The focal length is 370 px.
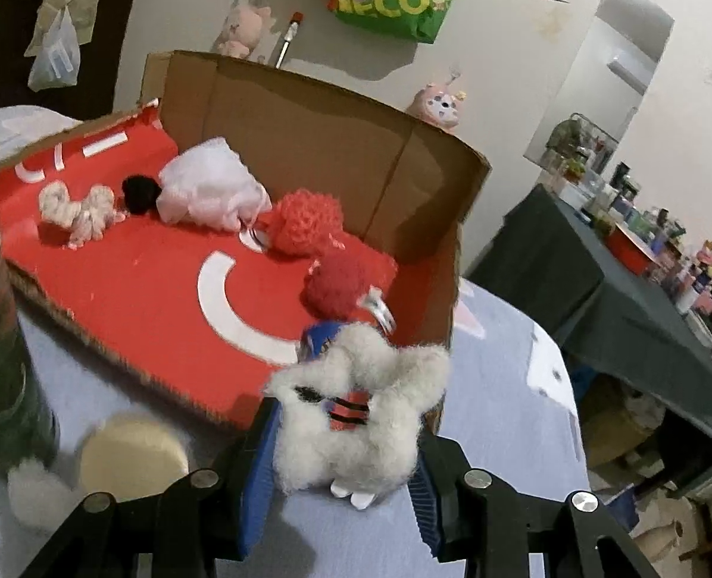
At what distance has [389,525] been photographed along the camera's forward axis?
16.7cm

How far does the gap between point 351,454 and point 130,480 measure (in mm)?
65

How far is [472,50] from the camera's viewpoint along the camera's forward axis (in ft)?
3.244

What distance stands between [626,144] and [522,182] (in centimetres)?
45.6

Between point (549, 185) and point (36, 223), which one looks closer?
point (36, 223)

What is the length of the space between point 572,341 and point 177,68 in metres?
0.839

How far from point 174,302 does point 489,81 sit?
121.6 centimetres

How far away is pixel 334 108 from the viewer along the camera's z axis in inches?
12.45

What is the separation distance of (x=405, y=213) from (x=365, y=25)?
3.077 ft

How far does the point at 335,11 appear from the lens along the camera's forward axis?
2.885ft

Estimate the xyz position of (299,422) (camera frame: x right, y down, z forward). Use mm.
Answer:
(-17, 40, 105)

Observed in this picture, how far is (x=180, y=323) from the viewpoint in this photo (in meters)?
0.215

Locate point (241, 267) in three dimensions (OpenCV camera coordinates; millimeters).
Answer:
(-90, -18, 280)

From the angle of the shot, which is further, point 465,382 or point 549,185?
point 549,185

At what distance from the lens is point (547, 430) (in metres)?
0.269

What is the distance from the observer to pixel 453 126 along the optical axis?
1.101 m

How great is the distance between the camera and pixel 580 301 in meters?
0.659

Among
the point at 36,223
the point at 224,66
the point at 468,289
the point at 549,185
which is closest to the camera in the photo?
the point at 36,223

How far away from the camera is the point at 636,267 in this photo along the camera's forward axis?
825 mm

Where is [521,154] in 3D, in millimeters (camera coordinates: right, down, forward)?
(582, -478, 1138)

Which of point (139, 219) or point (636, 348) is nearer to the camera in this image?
point (139, 219)

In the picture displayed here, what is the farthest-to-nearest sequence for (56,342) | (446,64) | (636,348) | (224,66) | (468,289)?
1. (446,64)
2. (636,348)
3. (468,289)
4. (224,66)
5. (56,342)
